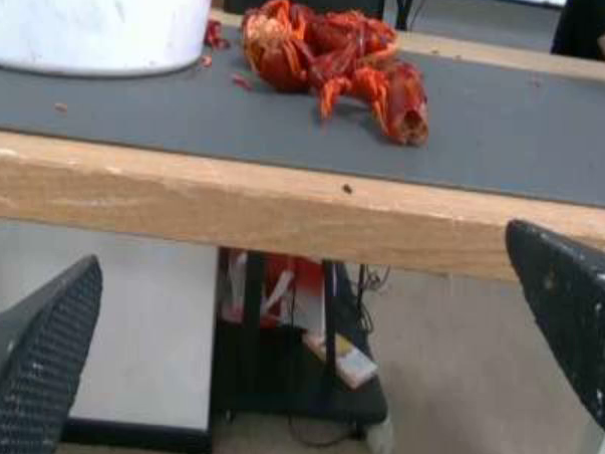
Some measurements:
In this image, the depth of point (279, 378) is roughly 123.6 centimeters.
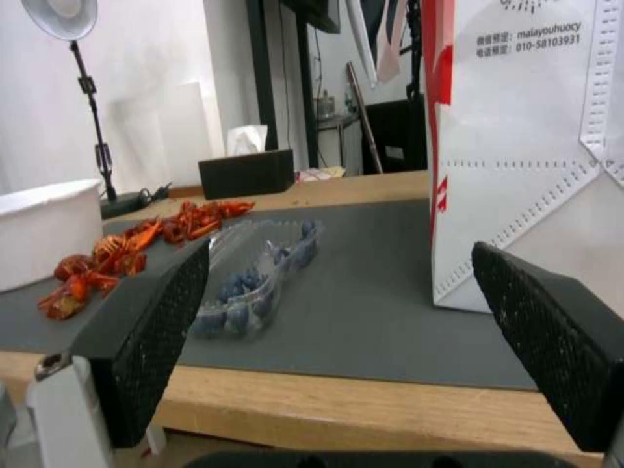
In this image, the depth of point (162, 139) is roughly 91.6 centimeters.
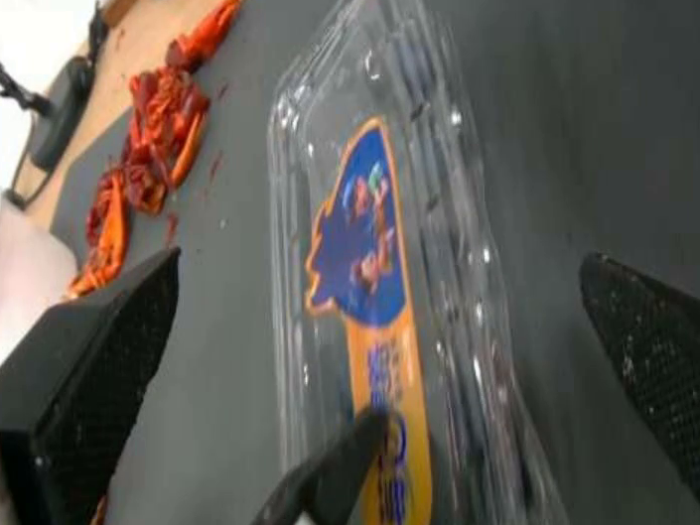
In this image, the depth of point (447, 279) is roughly 21.3 centimeters.
